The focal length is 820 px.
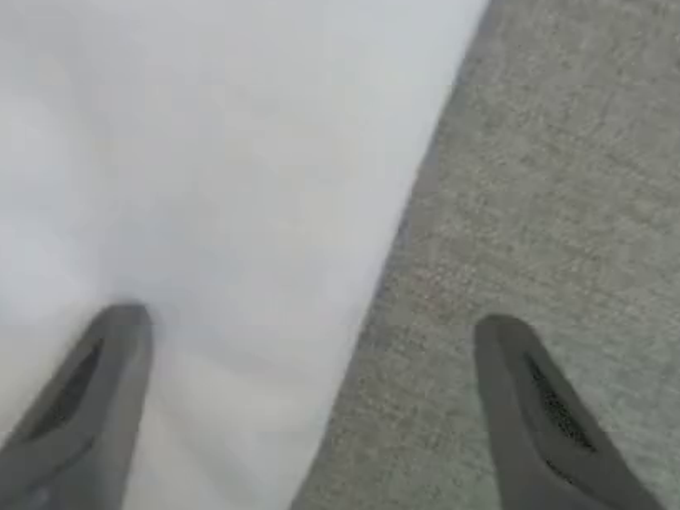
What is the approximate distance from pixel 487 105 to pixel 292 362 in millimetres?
43

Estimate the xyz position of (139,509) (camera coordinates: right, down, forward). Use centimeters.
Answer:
(-2.7, 3.5, 10.9)

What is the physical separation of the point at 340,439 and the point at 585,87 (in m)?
0.058

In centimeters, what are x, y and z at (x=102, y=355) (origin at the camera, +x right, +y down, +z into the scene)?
(-2.8, 1.2, 9.6)

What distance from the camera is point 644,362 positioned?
0.367 feet

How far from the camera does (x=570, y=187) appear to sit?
0.367ft

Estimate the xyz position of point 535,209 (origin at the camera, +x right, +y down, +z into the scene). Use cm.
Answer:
(2.6, -0.6, 11.2)

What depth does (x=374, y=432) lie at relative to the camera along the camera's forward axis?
0.111 metres

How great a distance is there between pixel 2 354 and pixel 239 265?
0.109ft

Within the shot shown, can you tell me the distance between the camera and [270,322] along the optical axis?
0.110 meters

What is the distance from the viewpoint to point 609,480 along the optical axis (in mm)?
80

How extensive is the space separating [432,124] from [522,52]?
0.016m

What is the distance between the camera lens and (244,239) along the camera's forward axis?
0.354 feet

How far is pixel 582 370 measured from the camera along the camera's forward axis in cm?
11.1

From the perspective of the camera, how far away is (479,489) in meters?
0.111

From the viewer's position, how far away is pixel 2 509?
2.86 inches
